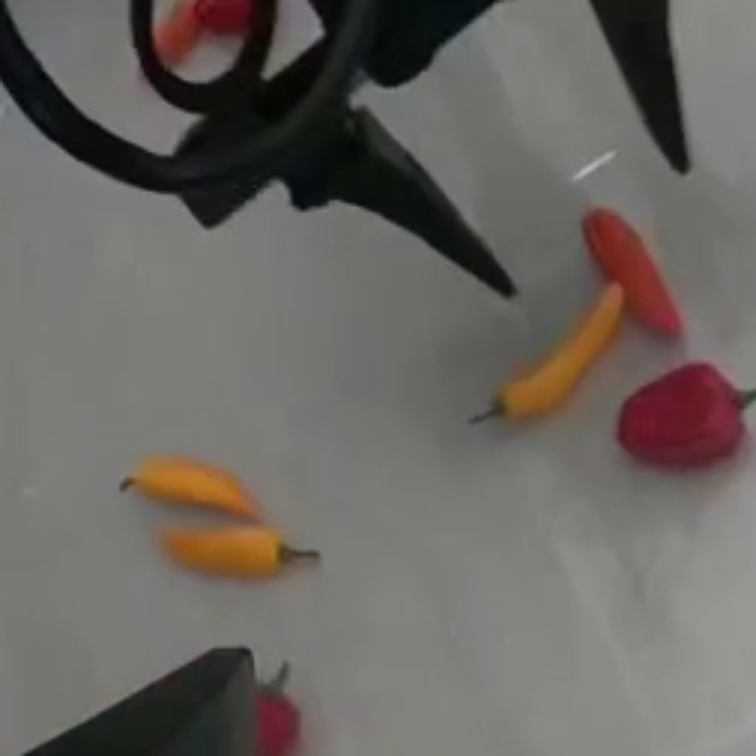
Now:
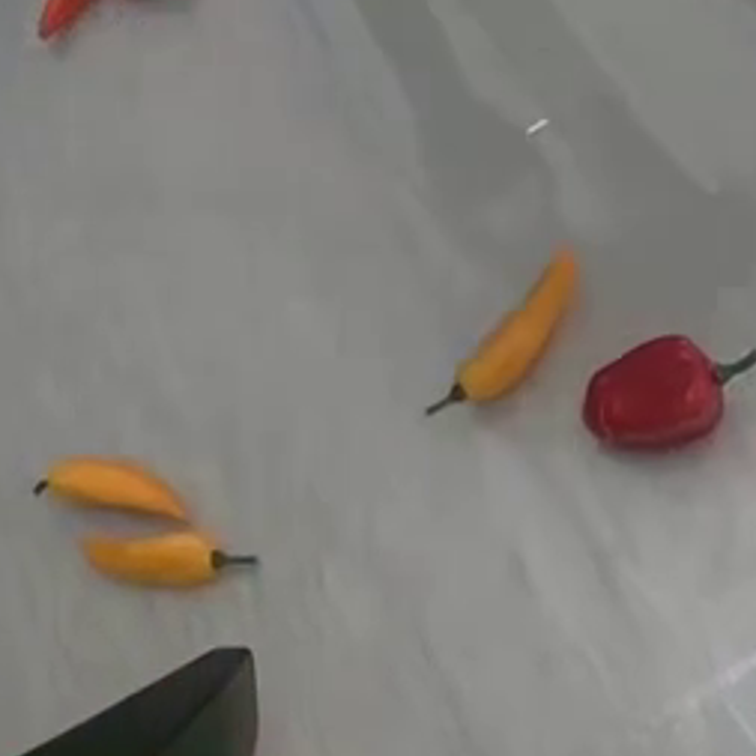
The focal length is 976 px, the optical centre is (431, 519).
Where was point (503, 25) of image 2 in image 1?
[560, 79]
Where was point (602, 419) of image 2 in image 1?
[633, 438]
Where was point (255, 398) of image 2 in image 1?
[322, 411]
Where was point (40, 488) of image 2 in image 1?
[126, 484]
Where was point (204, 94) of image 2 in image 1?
hidden
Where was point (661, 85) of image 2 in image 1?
[702, 136]
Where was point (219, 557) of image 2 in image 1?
[285, 551]
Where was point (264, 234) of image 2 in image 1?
[336, 263]
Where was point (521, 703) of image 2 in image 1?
[550, 692]
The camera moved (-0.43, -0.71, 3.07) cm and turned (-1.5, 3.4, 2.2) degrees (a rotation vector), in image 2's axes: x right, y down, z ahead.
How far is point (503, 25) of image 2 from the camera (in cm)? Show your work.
Match in image 1: (560, 79)
Lens distortion: small
Without the rotation = (560, 79) rotated by (1.5, -3.4, -2.2) degrees = (485, 47)
Shift in y = 47 − 25 = 22 px
Pixels from centre = 47 − 519 = -472 px
Depth = (focal length × move down − pixels from centre × move ahead) / shift = (976 × (-0.71) − (-472) × 3.07) / 22 = (-692.96 − (-1449.04)) / 22 = 756.08 / 22 = 34.4 cm
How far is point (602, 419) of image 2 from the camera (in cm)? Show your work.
Match in image 1: (633, 438)
Lens distortion: small
Without the rotation = (633, 438) rotated by (1.5, -3.4, -2.2) degrees = (570, 407)
Shift in x = 570 − 602 = -32 px
Pixels from centre = 570 − 431 = 139 px
Depth = (focal length × move right − pixels from centre × move ahead) / shift = (976 × (-0.43) − 139 × 3.07) / (-32) = (-419.68 − 426.73) / (-32) = -846.41 / (-32) = 26.5 cm
